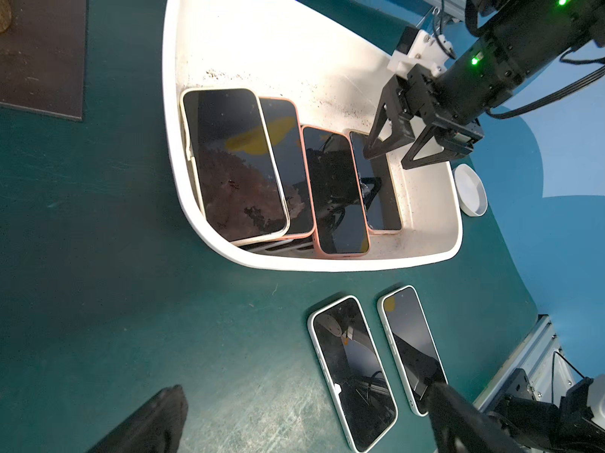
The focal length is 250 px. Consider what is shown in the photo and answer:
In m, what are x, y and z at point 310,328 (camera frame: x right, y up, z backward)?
(0.008, -0.104, -0.266)

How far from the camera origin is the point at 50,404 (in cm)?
16.7

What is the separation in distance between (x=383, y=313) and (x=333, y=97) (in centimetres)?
29.7

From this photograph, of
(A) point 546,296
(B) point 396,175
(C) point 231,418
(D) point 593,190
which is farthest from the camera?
(A) point 546,296

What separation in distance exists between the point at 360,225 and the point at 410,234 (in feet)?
0.433

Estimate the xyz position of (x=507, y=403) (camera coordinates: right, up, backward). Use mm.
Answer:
(324, -261, -375)

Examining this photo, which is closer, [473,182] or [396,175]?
[396,175]

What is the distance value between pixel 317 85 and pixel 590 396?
51.5 centimetres

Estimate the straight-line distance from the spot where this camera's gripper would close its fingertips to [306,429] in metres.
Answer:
0.194

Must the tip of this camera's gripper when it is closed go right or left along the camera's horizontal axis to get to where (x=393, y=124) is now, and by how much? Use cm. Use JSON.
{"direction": "right", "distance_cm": 9.4}

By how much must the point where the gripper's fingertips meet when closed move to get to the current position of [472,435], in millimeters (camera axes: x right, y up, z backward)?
(48, -1, 22)

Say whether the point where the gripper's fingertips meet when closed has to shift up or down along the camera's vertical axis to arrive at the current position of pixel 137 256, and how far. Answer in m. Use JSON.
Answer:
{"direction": "up", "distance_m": 0.033}

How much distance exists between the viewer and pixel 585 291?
50.0cm

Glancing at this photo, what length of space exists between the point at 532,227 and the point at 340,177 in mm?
525

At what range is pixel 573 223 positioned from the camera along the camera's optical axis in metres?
0.502

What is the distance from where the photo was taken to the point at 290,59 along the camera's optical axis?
1.123 feet

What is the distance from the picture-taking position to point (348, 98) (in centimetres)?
39.9

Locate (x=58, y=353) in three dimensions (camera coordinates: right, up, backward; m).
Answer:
(-0.172, -0.083, -0.176)

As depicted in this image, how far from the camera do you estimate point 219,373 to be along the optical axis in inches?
8.56

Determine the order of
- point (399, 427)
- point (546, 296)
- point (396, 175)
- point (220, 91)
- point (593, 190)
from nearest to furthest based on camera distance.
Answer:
point (220, 91) < point (399, 427) < point (396, 175) < point (593, 190) < point (546, 296)

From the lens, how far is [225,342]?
0.227m

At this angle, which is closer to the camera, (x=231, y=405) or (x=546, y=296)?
(x=231, y=405)

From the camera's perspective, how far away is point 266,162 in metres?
0.246

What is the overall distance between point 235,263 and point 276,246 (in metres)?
0.044

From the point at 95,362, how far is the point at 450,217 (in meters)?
0.408

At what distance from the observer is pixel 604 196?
468mm
